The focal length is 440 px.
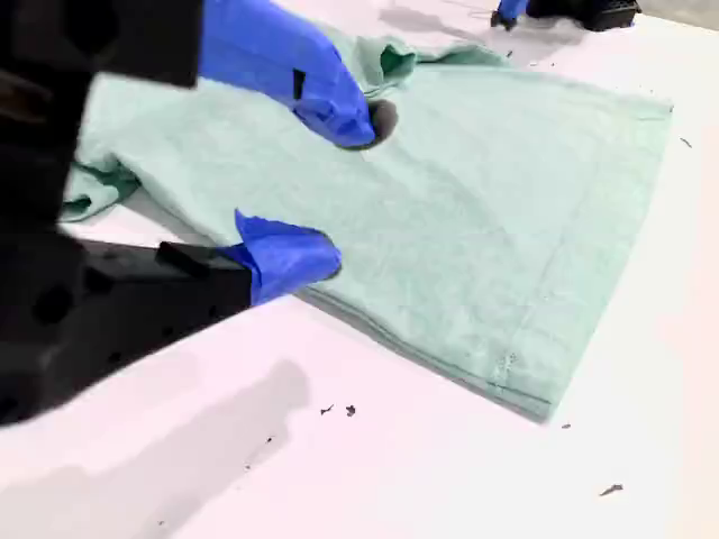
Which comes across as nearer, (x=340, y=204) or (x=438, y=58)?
(x=340, y=204)

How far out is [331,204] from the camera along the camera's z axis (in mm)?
224

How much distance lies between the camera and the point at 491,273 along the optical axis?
0.202m

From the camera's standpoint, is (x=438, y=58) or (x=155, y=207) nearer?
(x=155, y=207)

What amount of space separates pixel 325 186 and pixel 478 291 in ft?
0.310

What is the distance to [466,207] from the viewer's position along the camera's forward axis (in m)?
0.228

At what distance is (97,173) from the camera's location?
228 millimetres

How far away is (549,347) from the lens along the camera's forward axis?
180 millimetres

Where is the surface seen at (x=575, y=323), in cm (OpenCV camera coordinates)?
(9.1, 2.1, 18.8)

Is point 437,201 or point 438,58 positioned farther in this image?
point 438,58

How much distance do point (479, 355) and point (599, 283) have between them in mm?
75

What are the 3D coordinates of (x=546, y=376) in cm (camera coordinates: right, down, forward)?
(7.1, 3.9, 17.1)

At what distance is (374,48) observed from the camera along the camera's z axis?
300 millimetres

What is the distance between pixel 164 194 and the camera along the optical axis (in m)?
0.221

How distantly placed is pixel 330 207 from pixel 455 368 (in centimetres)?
10.1

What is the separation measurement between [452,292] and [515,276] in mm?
32

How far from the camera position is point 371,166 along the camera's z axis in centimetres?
23.9
